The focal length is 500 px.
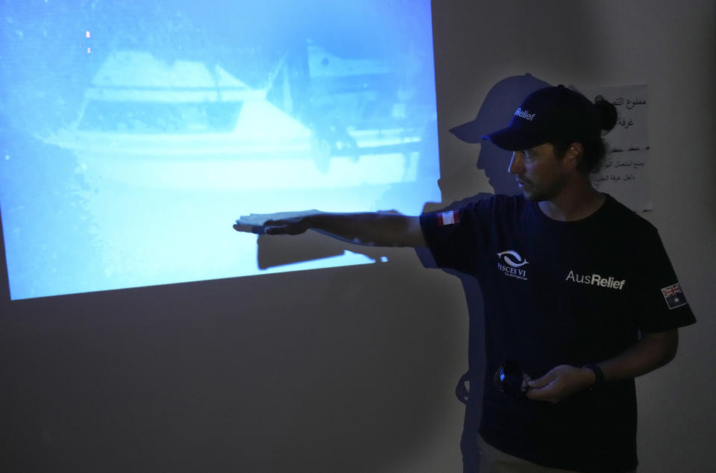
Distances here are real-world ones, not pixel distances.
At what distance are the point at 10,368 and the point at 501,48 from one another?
1787 mm

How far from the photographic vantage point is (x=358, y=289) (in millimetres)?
1638

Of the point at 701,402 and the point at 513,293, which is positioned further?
the point at 701,402

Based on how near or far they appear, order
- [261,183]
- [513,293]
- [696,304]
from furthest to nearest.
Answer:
1. [696,304]
2. [261,183]
3. [513,293]

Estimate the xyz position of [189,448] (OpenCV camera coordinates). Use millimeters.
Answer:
(-508, 638, 1514)

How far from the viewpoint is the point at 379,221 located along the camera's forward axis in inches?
56.7

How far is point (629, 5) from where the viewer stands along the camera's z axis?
1785 millimetres

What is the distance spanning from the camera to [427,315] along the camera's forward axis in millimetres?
1701

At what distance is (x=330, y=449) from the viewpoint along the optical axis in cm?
162

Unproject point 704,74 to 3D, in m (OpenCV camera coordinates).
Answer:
(1.27, -0.60, 1.85)

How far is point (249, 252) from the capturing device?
1548 millimetres

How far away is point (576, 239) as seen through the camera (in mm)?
1246

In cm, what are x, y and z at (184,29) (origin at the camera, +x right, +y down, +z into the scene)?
(-51, -61, 148)

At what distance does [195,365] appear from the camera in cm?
152

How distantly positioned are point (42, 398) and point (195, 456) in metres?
0.46

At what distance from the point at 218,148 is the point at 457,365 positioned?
106 centimetres

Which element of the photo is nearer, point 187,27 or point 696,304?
point 187,27

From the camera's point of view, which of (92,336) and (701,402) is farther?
(701,402)

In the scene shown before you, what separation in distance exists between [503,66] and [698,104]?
77cm

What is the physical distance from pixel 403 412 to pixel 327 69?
1.14 m

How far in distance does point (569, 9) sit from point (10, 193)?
1.84 m

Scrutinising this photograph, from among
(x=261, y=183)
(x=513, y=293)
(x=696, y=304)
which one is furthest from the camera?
(x=696, y=304)

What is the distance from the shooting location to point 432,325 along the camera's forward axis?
67.2 inches
